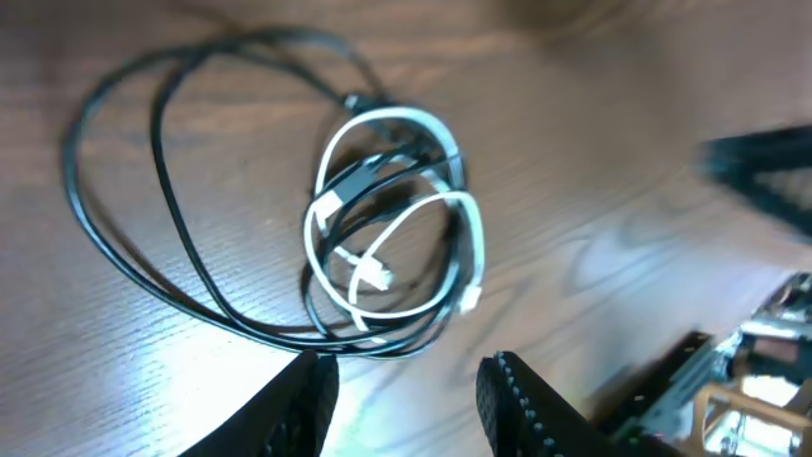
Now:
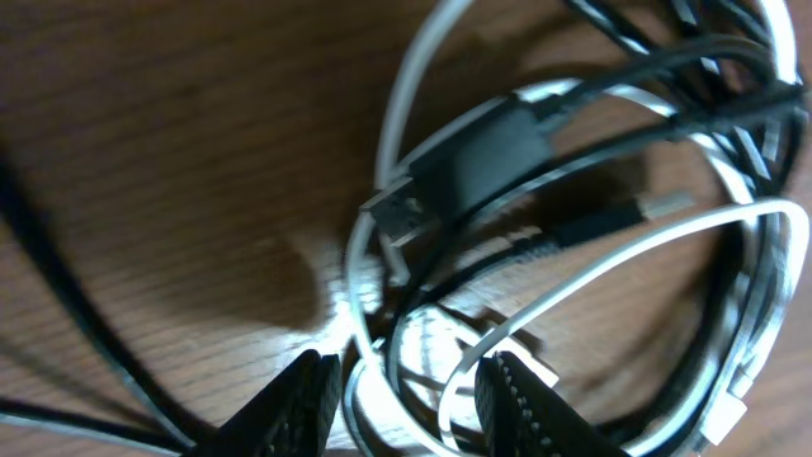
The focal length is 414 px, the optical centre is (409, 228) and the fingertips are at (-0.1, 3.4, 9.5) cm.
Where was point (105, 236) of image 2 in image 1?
[205, 222]
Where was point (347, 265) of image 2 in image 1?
[304, 229]
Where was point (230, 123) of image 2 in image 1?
[258, 174]
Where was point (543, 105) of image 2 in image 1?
[371, 164]
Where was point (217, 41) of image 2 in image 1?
[256, 143]
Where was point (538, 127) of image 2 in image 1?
[370, 171]
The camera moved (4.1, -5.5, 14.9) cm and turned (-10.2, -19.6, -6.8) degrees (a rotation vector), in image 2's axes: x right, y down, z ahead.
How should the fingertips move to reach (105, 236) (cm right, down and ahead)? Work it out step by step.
Same point in image 1: (205, 222)
Lens distortion: small
With the camera's turn undone = (205, 222) rotated by (10.2, 19.6, 6.8) degrees = (365, 137)
Parallax in x = 365 - 105 = 260 px
Pixels from centre = 365 - 409 = -44 px
Depth = (focal length · move right - pixels from centre · move ahead) / parallax = (414 · 4.1 - (-44) · 14.9) / 260 = (1697.4 - (-655.6)) / 260 = 2353 / 260 = 9.1 cm
Right of the camera = (x - centre x) · depth / focal length = (105 - 409) · 9.1 / 414 = -6.7 cm
Down from the camera = (y - centre y) · depth / focal length = (236 - 228) · 9.1 / 414 = 0.2 cm
From the fingertips = (right, down, depth) - fingertips = (-6.7, 0.2, 9.1) - (-0.1, 3.4, 9.5) = (-6.6, -3.2, -0.4) cm
Between the fingers? no
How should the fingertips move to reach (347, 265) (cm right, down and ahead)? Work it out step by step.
Same point in image 1: (304, 229)
Lens distortion: small
With the camera's turn undone = (304, 229) rotated by (10.2, 19.6, 6.8) degrees = (452, 151)
Parallax in y = 151 - 265 = -114 px
Pixels from centre = 151 - 228 = -77 px
Depth = (focal length · move down - pixels from centre · move ahead) / parallax = (414 · (-5.5) - (-77) · 14.9) / (-114) = (-2277 - (-1147.3)) / (-114) = -1129.7 / (-114) = 9.9 cm
Right of the camera = (x - centre x) · depth / focal length = (347 - 409) · 9.9 / 414 = -1.5 cm
Down from the camera = (y - centre y) · depth / focal length = (265 - 228) · 9.9 / 414 = 0.9 cm
From the fingertips = (right, down, depth) - fingertips = (-1.5, 0.9, 9.9) - (-0.1, 3.4, 9.5) = (-1.4, -2.5, 0.4) cm
Between the fingers? no
